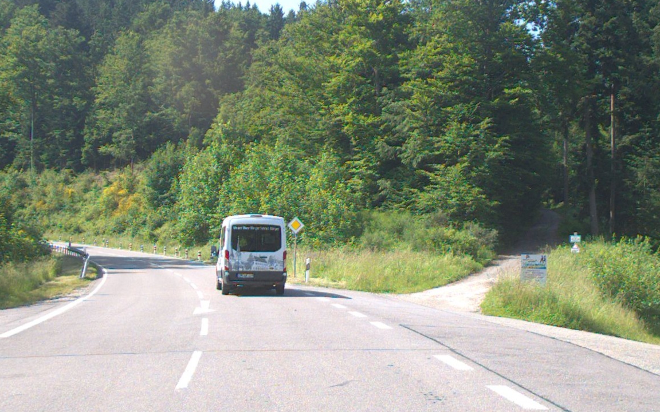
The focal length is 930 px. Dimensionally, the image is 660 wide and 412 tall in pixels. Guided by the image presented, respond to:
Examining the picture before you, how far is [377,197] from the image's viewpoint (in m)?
68.2

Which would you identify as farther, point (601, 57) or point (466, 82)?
point (601, 57)

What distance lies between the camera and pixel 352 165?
70662mm

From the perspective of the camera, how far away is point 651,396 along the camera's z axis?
1013cm

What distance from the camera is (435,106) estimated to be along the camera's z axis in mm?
61246

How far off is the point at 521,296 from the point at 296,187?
126 ft

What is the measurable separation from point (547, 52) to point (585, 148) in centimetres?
1290

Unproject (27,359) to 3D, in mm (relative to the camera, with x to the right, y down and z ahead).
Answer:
(-4348, 2113, 13348)

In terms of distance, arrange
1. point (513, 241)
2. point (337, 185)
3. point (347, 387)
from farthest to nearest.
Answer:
1. point (513, 241)
2. point (337, 185)
3. point (347, 387)

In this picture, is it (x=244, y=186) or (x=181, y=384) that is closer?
(x=181, y=384)

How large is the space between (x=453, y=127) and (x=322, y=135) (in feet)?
69.4

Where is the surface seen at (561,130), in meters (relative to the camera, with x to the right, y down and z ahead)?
(18.42, -5.69, 73.34)

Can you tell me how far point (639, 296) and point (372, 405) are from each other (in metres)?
29.4

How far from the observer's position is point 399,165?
68.6m

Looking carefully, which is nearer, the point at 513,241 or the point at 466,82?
the point at 466,82

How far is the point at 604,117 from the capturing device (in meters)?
70.3

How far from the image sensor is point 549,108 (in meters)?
63.7

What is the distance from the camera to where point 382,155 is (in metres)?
66.5

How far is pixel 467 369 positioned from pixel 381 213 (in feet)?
181

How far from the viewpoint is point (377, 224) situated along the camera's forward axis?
189ft

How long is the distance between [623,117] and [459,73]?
23212mm

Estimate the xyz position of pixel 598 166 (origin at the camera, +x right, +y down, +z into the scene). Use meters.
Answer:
(20.95, -2.91, 71.83)

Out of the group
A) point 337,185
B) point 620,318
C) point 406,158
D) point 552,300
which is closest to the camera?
point 552,300
